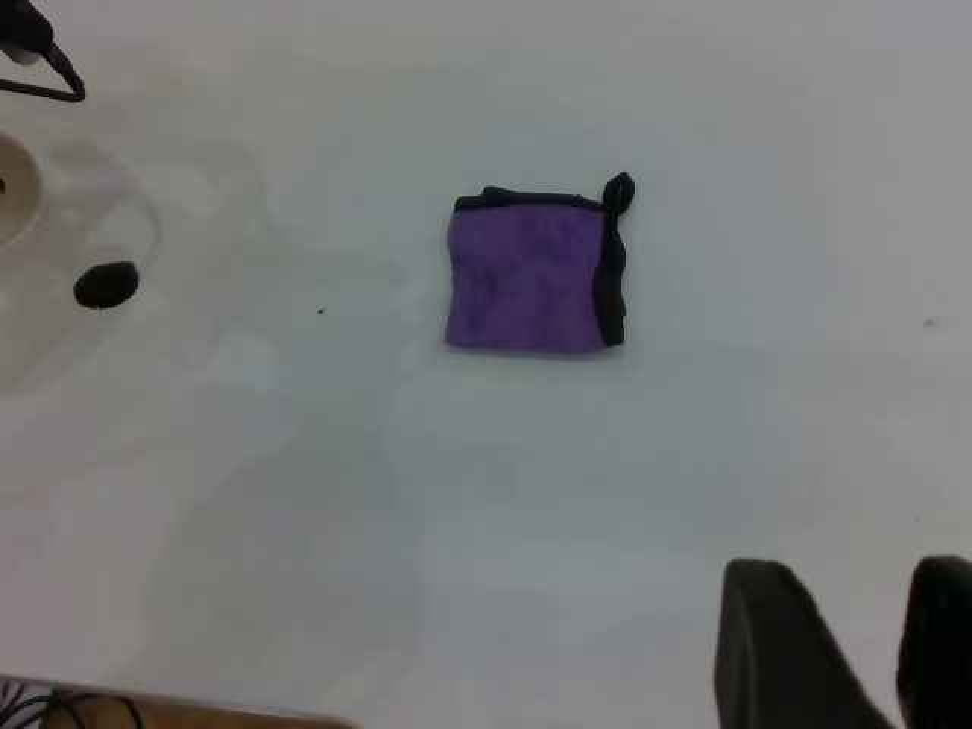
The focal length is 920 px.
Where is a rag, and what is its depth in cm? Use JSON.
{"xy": [524, 292], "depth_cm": 57.8}
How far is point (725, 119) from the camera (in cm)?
65.1
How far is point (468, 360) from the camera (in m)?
0.565
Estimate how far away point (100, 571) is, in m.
0.515
